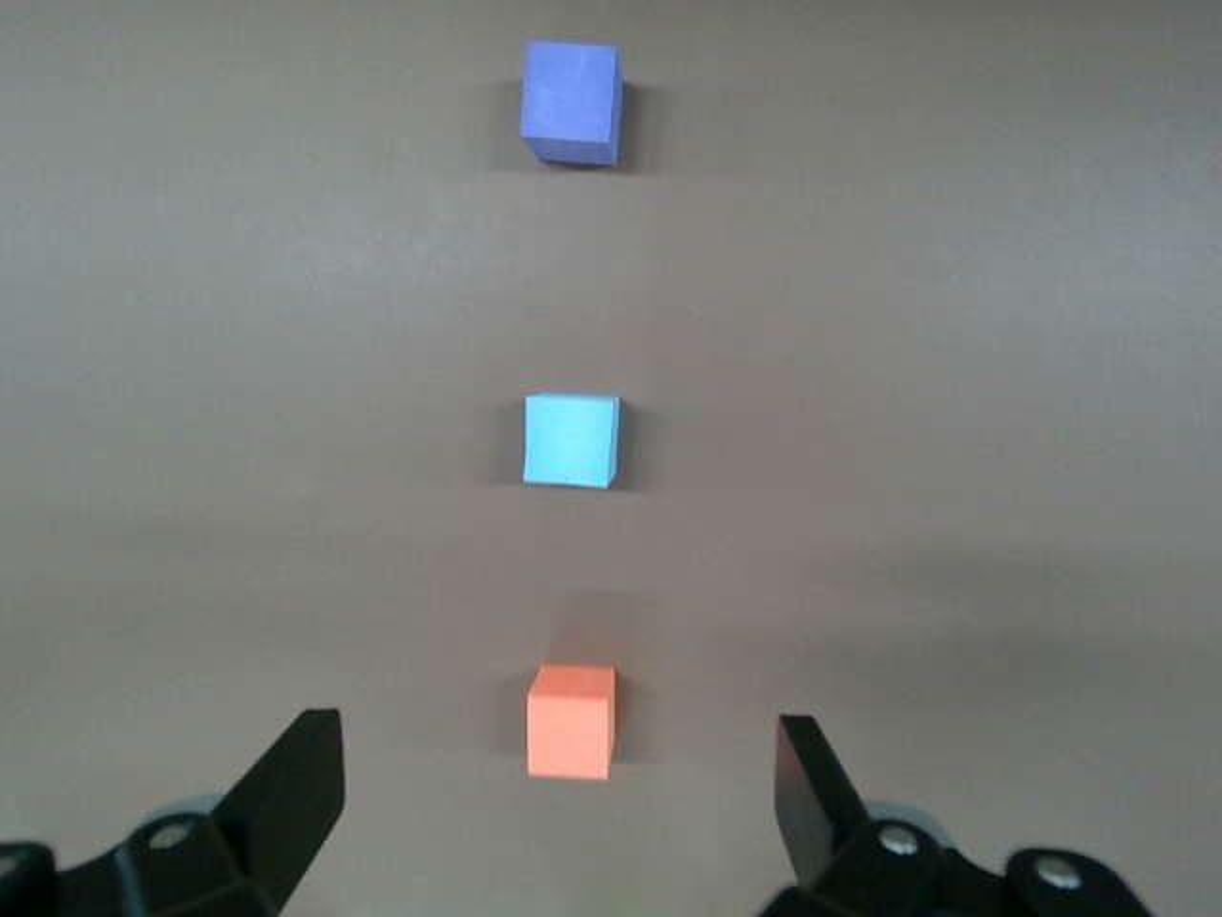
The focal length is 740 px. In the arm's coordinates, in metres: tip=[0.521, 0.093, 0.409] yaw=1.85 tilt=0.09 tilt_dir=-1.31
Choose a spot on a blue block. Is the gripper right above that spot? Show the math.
Blue block: pixel (569, 85)
Spot straight below the gripper: (642, 477)
Offset right in the image ≈ -0.043 m
Offset up in the image ≈ 0.269 m
Image right, in the arm's axes = (cos(yaw), sin(yaw)) = (cos(1.85), sin(1.85)) = (-0.276, 0.961)
Image up, in the arm's axes = (-sin(yaw), cos(yaw)) = (-0.961, -0.276)
Move = offset right × image right + offset up × image up = -0.043 × (-0.276, 0.961) + 0.269 × (-0.961, -0.276) = (-0.247, -0.116) m
New position = tip + move = (0.521, 0.093) + (-0.247, -0.116) = (0.274, -0.023) m
Length of the move = √((-0.247)² + (-0.116)²) = 0.273 m
Lined up (within 0.02 m)? 0.273 ≥ 0.02, so no
